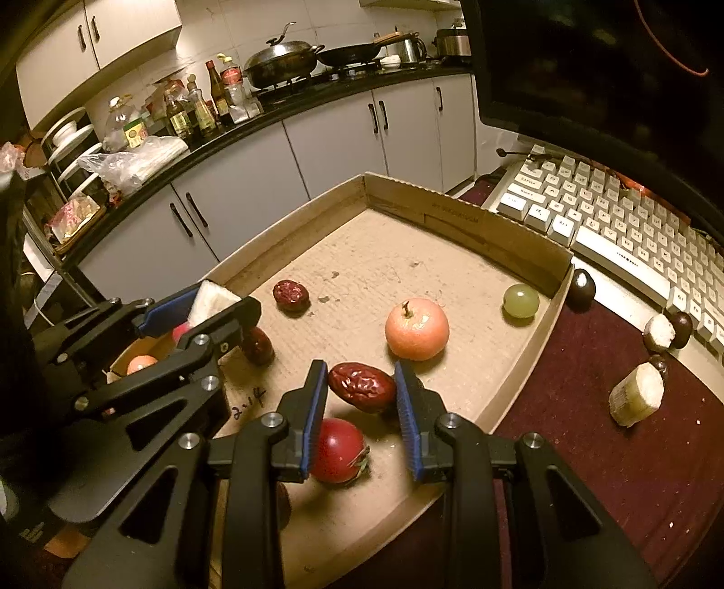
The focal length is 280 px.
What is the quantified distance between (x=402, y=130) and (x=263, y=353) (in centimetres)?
115.7

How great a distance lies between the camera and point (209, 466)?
6.1 cm

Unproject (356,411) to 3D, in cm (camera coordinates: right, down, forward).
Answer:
(-0.1, 6.1, 14.4)

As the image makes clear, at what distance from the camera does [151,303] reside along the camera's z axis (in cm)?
12.3

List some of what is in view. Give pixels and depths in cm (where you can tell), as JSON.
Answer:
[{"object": "apple", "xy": [416, 328], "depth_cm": 14.0}, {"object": "white keyboard", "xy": [634, 236]}, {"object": "maroon mat", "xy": [588, 453]}, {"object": "round red fruit", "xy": [337, 451], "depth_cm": 10.4}]

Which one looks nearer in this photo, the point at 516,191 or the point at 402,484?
the point at 402,484

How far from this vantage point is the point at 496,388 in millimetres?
137

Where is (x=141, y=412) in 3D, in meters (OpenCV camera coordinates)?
(-0.071, 0.037, 0.065)

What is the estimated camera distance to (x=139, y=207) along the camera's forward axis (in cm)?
55.8

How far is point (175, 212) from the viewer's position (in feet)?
2.09

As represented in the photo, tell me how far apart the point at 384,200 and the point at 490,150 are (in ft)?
4.93

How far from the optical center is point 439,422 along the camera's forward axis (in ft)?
0.25

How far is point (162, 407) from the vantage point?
71 mm

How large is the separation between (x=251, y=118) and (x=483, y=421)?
0.89 metres

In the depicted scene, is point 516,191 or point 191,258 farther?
point 191,258

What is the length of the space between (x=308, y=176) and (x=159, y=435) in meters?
0.94

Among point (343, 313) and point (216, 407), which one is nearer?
point (216, 407)

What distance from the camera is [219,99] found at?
730 mm
